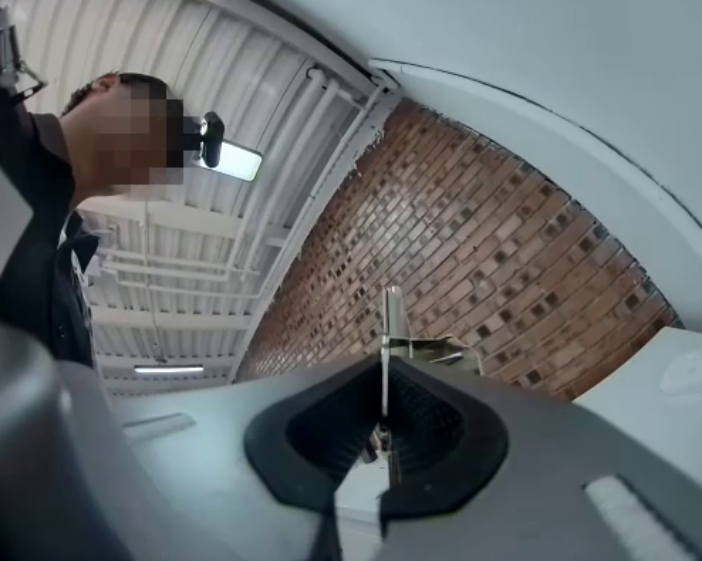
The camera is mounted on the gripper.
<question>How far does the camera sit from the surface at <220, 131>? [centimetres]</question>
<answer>Roughly 27.7 centimetres from the viewpoint.</answer>
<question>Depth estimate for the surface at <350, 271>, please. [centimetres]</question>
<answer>I'd say 133.3 centimetres.</answer>
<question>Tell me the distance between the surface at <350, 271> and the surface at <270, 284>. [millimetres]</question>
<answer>1243 millimetres</answer>
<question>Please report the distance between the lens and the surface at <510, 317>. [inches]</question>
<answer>Roughly 25.1 inches from the viewpoint.</answer>
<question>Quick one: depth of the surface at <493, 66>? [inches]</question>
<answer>Around 10.1 inches.</answer>
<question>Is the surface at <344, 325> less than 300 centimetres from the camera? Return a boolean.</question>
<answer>True</answer>
